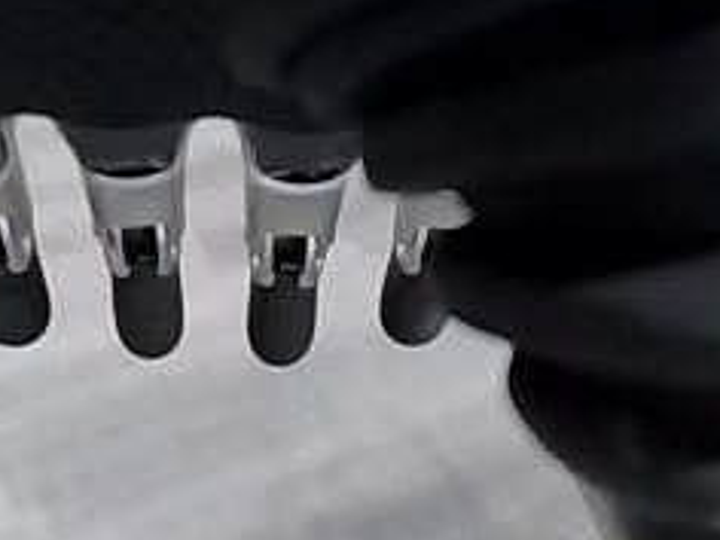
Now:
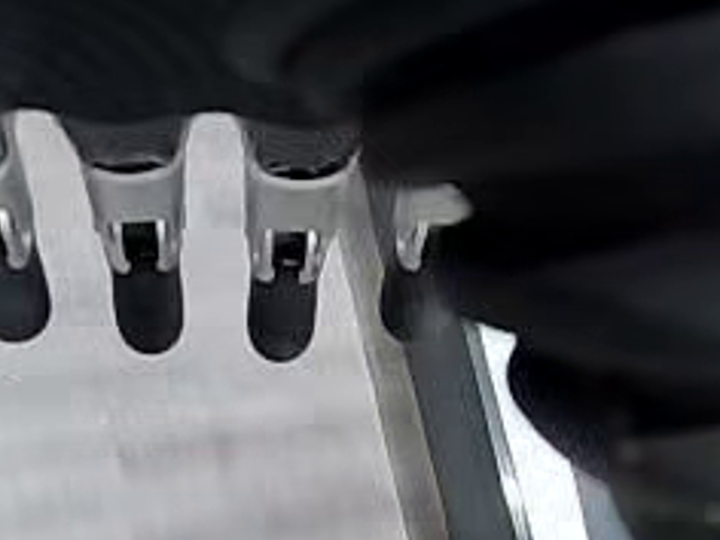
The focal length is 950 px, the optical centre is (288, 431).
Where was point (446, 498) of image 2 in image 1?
hidden
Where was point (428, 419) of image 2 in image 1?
hidden
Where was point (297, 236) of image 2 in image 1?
on the gripper
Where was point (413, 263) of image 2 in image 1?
on the gripper
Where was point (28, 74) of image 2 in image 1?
on the gripper
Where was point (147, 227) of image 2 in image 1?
on the gripper
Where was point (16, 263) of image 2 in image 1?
on the gripper
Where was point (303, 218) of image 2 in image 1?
on the gripper
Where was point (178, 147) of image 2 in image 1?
on the gripper
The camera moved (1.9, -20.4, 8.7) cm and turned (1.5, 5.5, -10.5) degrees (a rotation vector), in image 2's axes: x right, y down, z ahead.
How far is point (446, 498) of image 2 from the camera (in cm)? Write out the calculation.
Same point in image 1: hidden, so can't triangulate
Depth: about 76.5 cm
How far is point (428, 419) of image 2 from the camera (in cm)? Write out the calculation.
Same point in image 1: hidden, so can't triangulate
Depth: about 76.8 cm
